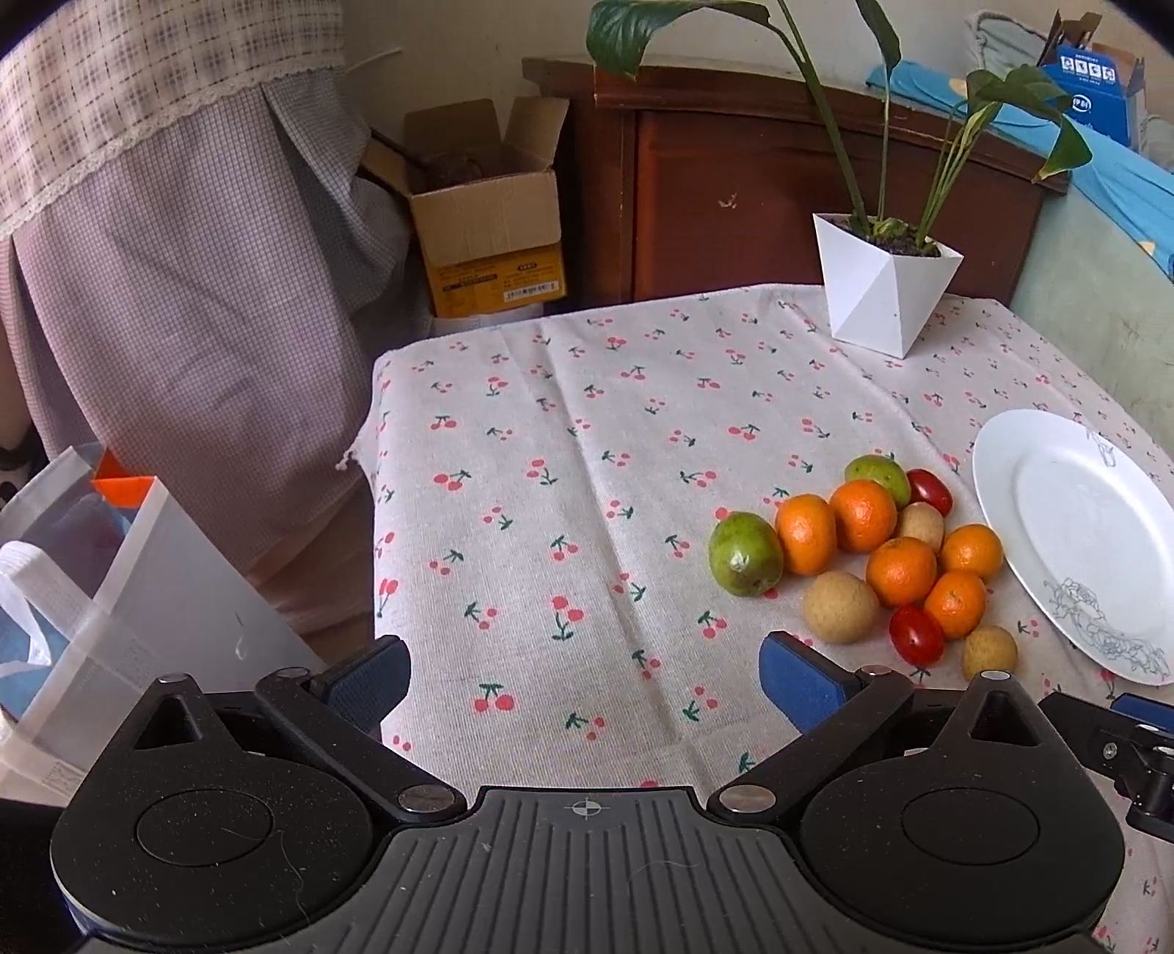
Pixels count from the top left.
<question>What width must the gripper clear to close on the small green fruit at (743, 544)?
[A] 0.029 m [B] 0.060 m [C] 0.122 m [D] 0.014 m</question>
<answer>[A] 0.029 m</answer>
